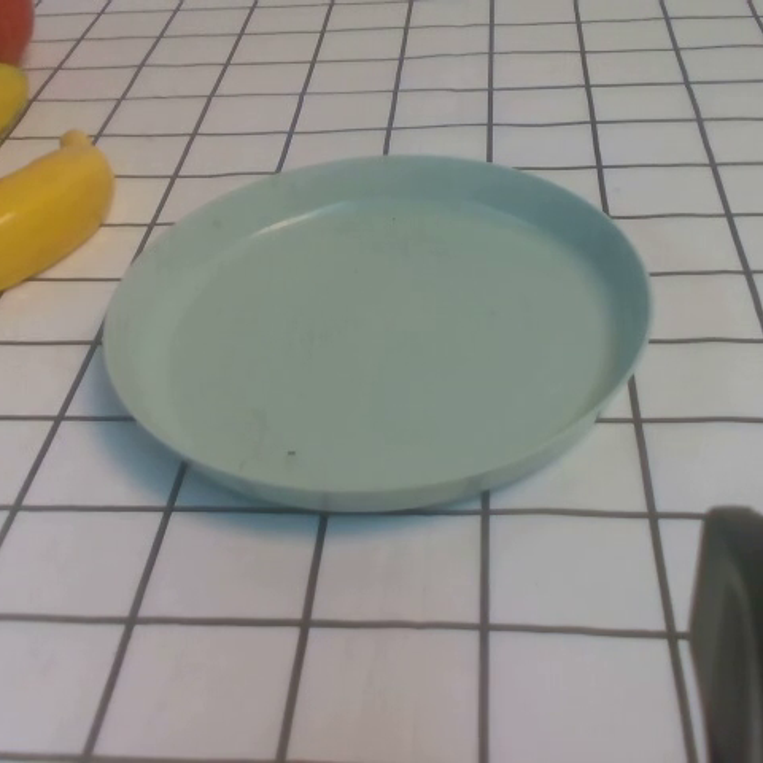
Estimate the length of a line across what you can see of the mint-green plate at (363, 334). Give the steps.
Actual size: about 19.4 cm
Edge pixels: (105, 333), (646, 333)
Apparent size = 646 - 105 = 541 px
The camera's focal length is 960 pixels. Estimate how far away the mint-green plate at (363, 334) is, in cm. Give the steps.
Distance from the camera = focal length * actual size / apparent size = 960 * 19.4 / 541 = 34.4 cm
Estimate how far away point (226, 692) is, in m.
0.264
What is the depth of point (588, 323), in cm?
36.3
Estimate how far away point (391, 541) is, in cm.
29.9
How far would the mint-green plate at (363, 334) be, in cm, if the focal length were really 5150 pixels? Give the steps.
Distance from the camera = focal length * actual size / apparent size = 5150 * 19.4 / 541 = 184.7 cm
